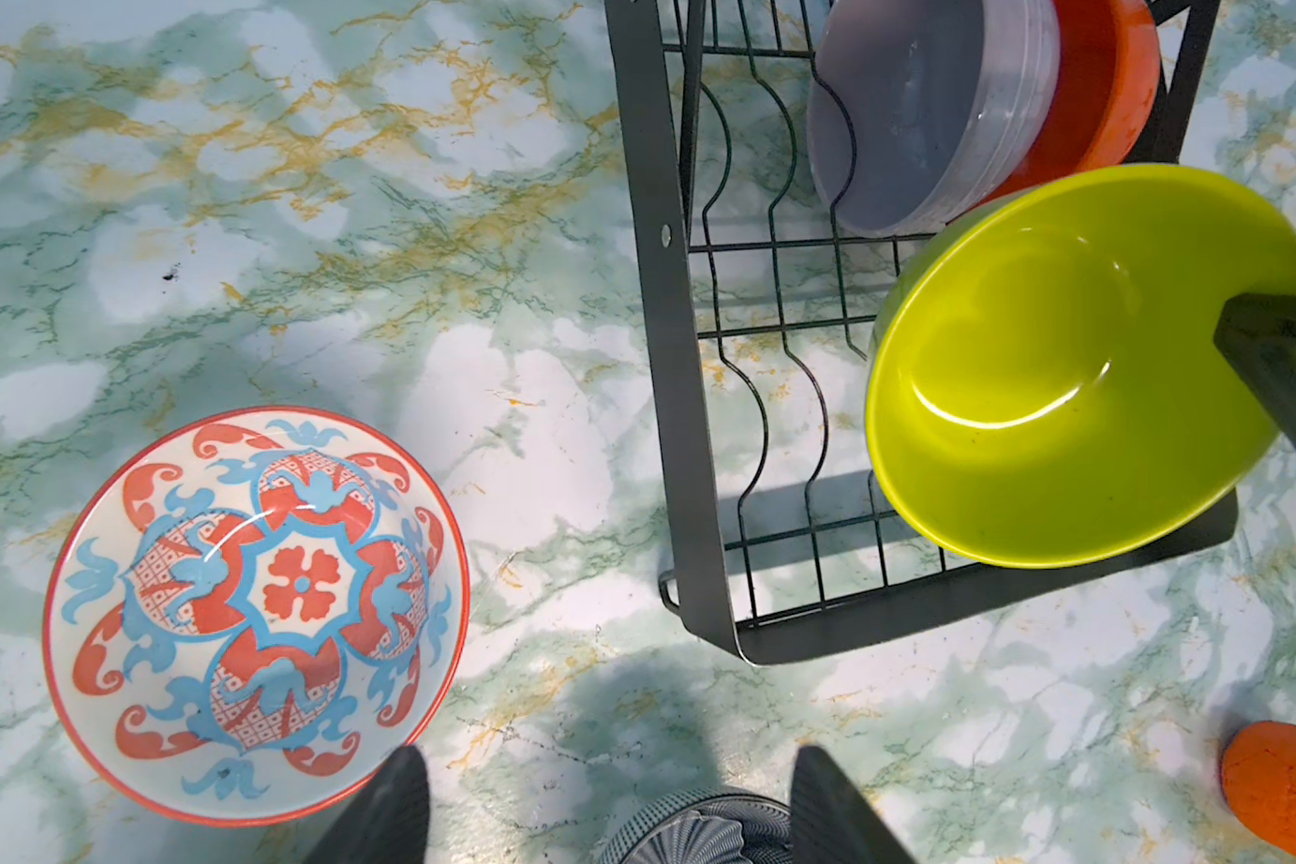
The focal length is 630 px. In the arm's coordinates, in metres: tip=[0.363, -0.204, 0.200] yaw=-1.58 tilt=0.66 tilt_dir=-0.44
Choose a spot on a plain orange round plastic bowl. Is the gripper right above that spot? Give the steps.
Plain orange round plastic bowl: pixel (1098, 59)
Spot straight below the gripper: (462, 605)
Gap right in the picture ≈ 0.241 m
Gap up in the picture ≈ 0.209 m
Picture right, in the arm's axes = (cos(yaw), sin(yaw)) = (cos(-1.58), sin(-1.58)) = (-0.009, -1.000)
Picture up, in the arm's axes = (-sin(yaw), cos(yaw)) = (1.000, -0.009)
Move = gap right × picture right + gap up × picture up = 0.241 × (-0.009, -1.000) + 0.209 × (1.000, -0.009) = (0.207, -0.243) m
Target = tip + move = (0.363, -0.204) + (0.207, -0.243) = (0.570, -0.447) m
Distance to move = √(0.207² + (-0.243)²) = 0.319 m
Lined up (within 0.02 m)? 0.319 ≥ 0.02, so no
